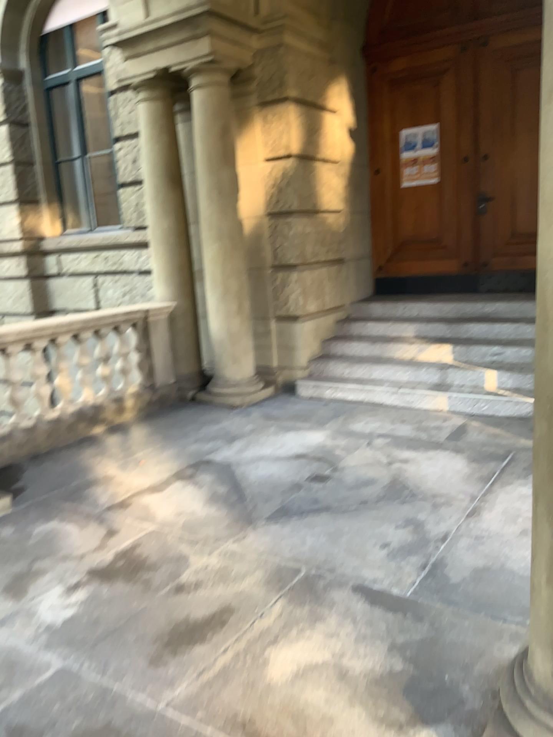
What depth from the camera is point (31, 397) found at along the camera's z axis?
197 inches

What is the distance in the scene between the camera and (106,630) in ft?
8.19

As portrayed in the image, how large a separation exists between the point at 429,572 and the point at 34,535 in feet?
6.91

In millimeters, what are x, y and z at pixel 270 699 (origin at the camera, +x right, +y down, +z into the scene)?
(-15, 1133, 2057)

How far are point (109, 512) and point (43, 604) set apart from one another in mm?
913

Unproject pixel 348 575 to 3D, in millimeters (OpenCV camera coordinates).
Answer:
(330, 970, 2773)

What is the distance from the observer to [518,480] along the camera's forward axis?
3.65 m

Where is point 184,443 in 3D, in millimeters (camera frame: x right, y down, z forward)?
(-707, 645, 4789)

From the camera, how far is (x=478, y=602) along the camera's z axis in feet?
8.20

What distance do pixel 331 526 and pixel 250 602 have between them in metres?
0.76

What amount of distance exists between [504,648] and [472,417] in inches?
113

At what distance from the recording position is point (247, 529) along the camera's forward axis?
3283 mm

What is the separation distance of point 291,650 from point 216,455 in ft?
7.48

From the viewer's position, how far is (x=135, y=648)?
238cm

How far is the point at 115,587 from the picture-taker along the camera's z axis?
2809 mm

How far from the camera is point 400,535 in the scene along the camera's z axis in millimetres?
3105

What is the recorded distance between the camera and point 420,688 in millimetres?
2062
